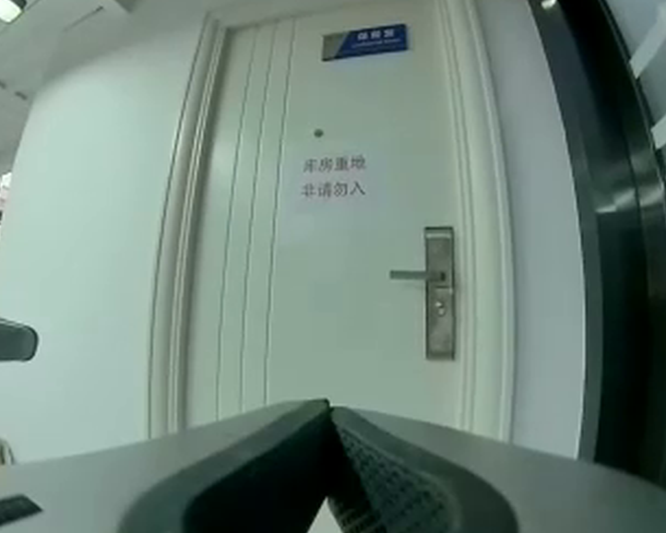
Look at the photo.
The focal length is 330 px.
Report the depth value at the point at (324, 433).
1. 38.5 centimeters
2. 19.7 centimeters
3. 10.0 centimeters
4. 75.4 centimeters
3
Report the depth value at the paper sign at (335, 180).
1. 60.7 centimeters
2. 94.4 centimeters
2
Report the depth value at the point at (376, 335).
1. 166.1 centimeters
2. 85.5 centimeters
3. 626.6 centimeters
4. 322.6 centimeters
2
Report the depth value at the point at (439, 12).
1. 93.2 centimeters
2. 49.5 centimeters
1
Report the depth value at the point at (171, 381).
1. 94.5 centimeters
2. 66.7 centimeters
1
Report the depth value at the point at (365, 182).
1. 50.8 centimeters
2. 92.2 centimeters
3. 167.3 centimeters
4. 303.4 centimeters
2
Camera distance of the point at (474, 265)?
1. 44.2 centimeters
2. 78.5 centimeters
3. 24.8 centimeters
2
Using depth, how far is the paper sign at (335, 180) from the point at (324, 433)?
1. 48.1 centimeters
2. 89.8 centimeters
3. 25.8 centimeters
2
